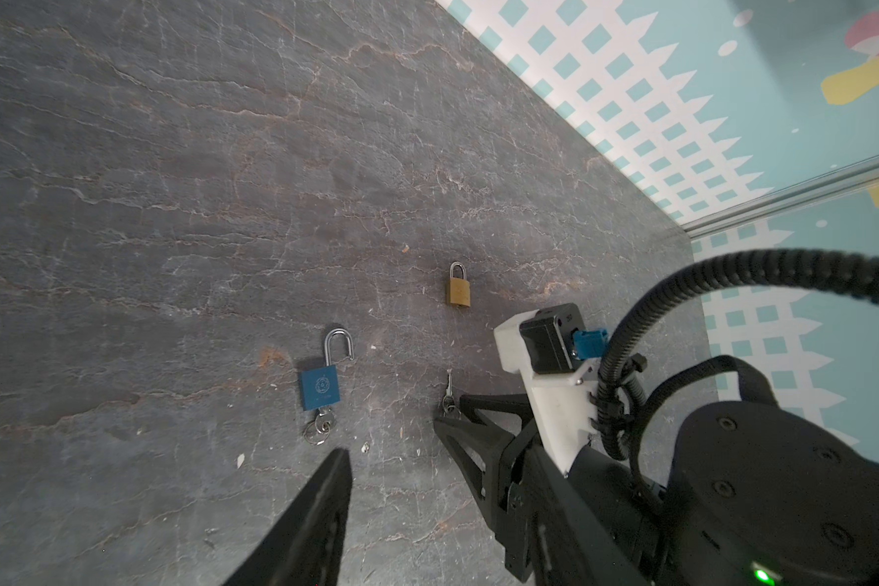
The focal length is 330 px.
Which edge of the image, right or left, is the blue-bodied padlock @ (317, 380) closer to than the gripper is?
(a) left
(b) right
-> (a)
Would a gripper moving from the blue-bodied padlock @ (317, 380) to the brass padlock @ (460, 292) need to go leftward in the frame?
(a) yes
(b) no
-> (b)
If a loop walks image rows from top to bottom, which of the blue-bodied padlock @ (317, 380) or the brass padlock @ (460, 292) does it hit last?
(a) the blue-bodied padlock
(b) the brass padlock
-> (a)
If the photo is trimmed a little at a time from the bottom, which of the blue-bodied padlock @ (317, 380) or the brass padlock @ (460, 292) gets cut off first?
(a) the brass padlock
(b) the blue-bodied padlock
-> (b)
